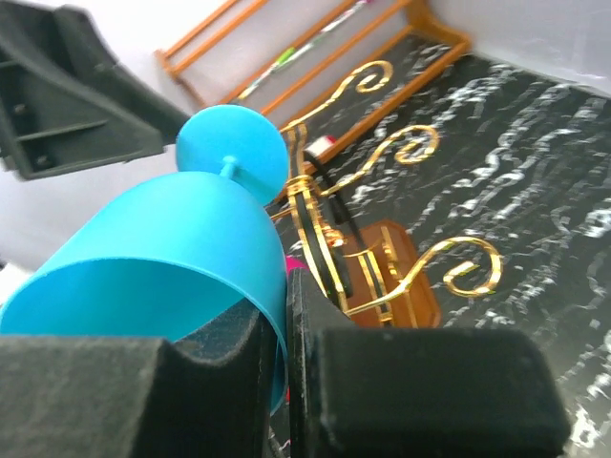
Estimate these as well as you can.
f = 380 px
Tell me the distance between the spot at pixel (33, 138) and the spot at pixel (494, 154). (Unit: cm) No need to be exact. Tell me briefly. ~60 cm
What is the Euclidean distance between the spot at pixel (388, 114) and the spot at pixel (18, 19) in cm? No need to be exact. Answer in a sentence. That's roughly 63 cm.
Would you say the spot at pixel (172, 47) is behind the spot at pixel (18, 19), depth-wise, from the camera's view? Yes or no? Yes.
